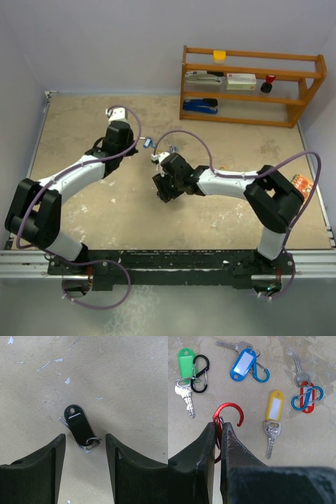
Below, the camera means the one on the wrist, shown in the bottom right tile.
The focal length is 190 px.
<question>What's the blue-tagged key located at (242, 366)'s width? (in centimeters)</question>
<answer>Around 2.1 cm across.</answer>
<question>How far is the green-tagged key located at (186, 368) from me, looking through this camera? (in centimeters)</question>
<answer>Roughly 25.3 cm from the viewpoint.</answer>
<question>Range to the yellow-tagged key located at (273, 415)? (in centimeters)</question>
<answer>It's 27.5 cm away.</answer>
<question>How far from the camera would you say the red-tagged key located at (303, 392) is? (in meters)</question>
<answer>I'd say 0.290 m.</answer>
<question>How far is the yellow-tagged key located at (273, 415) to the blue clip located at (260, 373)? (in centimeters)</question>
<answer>approx 6.3 cm</answer>
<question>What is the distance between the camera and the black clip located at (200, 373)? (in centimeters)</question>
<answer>It's 25.3 cm away.</answer>
